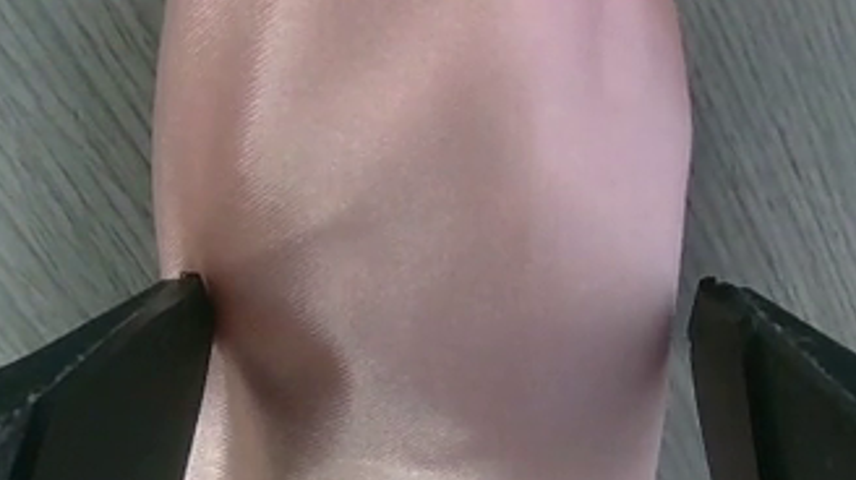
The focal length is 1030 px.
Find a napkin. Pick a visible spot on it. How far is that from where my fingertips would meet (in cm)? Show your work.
Where the fingertips would meet: at (449, 313), depth ~ 14.9 cm
Napkin: at (413, 113), depth ~ 12.9 cm
Ahead = object depth - fingertip depth = 12.9 - 14.9 = -2.0 cm
Right of the fingertips ~ -0.4 cm
Down from the fingertips ~ -2.8 cm
Total distance = sqrt(ahead**2 + right**2 + down**2) = sqrt((-2.0)**2 + (-0.4)**2 + (-2.8)**2) = 3.5 cm
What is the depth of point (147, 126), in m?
0.148
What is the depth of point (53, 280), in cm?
15.2
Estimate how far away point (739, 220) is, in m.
0.167
